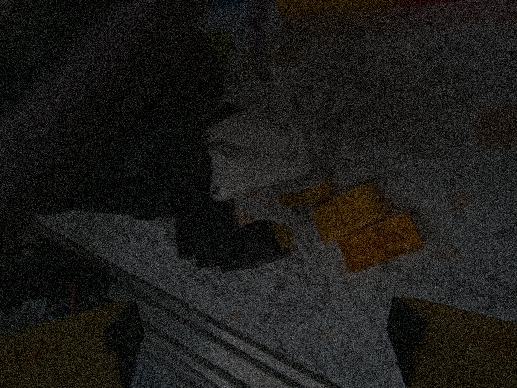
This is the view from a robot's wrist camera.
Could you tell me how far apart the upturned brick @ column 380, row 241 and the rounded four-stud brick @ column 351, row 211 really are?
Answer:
1.4 inches
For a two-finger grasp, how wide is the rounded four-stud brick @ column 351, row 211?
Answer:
1.3 inches
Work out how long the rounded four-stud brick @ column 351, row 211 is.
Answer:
2.3 inches
